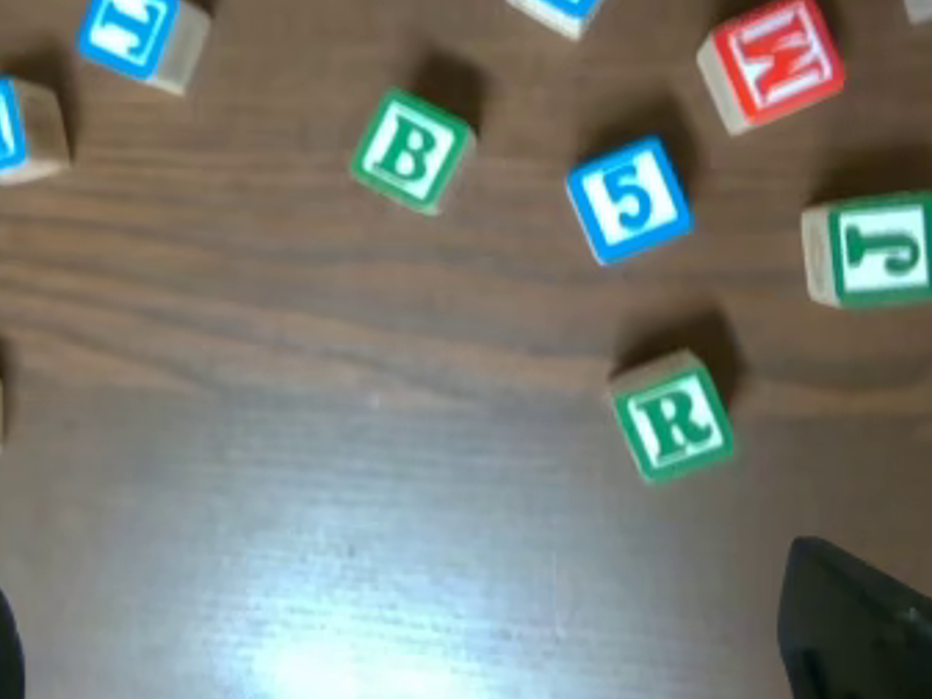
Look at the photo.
(1) Measuring each object's horizontal distance from the right edge of the image, which is closer, the green block at 418,136 or the green-lettered cube at 872,238?
Solution: the green-lettered cube
(2) When the green-lettered cube at 872,238 and the blue block at 629,192 are slid together sideways, which edge of the blue block at 629,192 makes contact, left or right?
Solution: right
(3) Taking error as where the robot ended minus where it should be, in image x increasing rightward: if it should be at the green block at 418,136 but ended at the blue block at 629,192, is the error negative or positive?
Solution: positive
